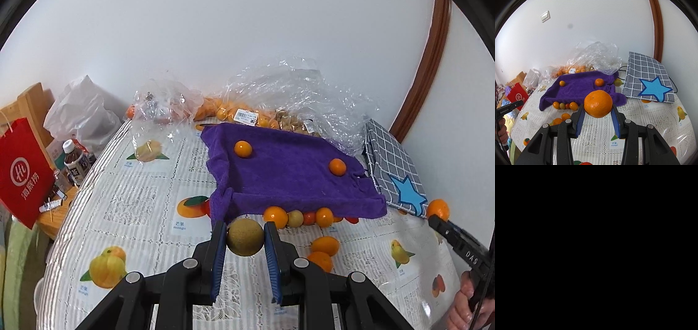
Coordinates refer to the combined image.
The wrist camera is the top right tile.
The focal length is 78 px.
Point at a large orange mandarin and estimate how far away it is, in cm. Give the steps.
Pixel: (598, 103)
Endpoints: (586, 112), (609, 95)
Size in pixels = √((609 − 586)² + (112 − 95)²) = 29 px
True size ≈ 3.9 cm
Depth = focal length × true size ÷ size in pixels = 78 × 3.9 ÷ 29 = 10.5 cm
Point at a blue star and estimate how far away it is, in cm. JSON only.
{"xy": [649, 82], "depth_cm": 29.8}
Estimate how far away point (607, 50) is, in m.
0.355
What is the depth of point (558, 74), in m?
0.542
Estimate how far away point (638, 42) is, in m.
0.449
